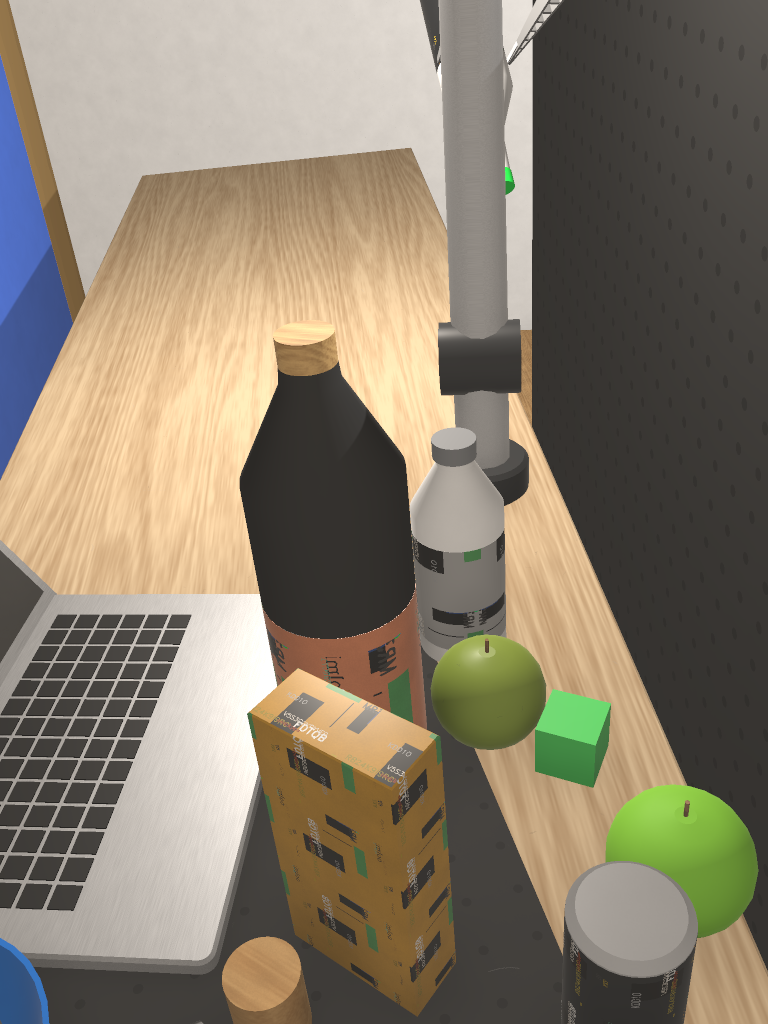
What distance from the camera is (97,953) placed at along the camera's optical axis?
543 mm

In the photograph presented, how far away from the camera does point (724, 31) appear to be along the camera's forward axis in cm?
104.6

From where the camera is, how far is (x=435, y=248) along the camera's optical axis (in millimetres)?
1502

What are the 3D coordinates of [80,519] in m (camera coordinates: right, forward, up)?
(-0.288, 0.943, -0.007)

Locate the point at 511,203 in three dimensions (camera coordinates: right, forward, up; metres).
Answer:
(0.414, 3.226, 1.003)

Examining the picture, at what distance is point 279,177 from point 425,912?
1.676 metres

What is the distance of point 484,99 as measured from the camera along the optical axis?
771 millimetres

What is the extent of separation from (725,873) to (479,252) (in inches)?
19.99

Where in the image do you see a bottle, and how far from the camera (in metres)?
(333,532), 0.490 metres

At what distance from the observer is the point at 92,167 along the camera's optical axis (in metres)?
3.379

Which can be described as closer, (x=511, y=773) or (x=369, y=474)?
(x=369, y=474)

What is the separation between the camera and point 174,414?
1111mm

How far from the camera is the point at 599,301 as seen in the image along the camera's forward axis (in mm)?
1666

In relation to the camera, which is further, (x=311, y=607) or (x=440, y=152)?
(x=440, y=152)

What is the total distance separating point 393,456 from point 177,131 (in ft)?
10.146

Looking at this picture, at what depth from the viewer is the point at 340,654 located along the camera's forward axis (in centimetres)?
53.3

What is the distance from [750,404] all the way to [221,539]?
0.598 meters

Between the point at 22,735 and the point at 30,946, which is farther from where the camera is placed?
the point at 22,735
